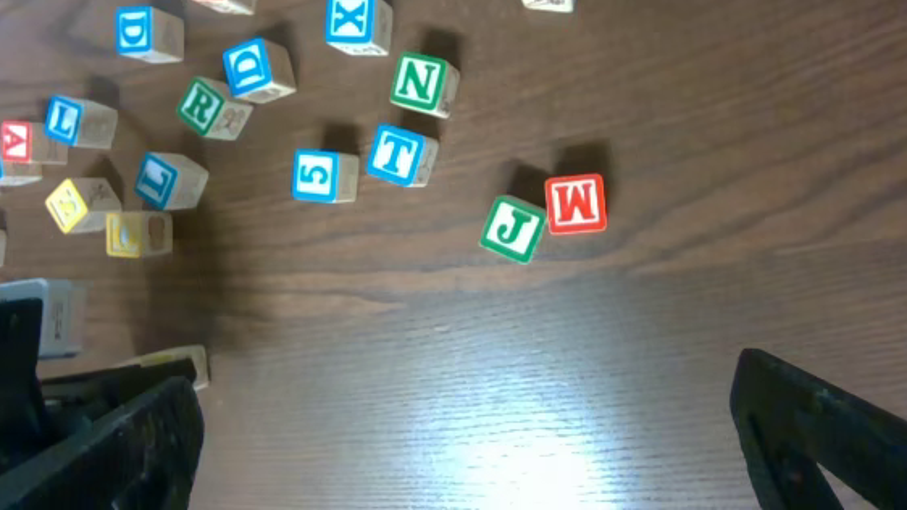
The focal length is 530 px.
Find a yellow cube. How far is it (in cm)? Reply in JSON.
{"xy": [137, 228], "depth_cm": 36.0}
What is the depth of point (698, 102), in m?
0.288
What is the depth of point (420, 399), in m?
0.342
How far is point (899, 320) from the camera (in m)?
0.268
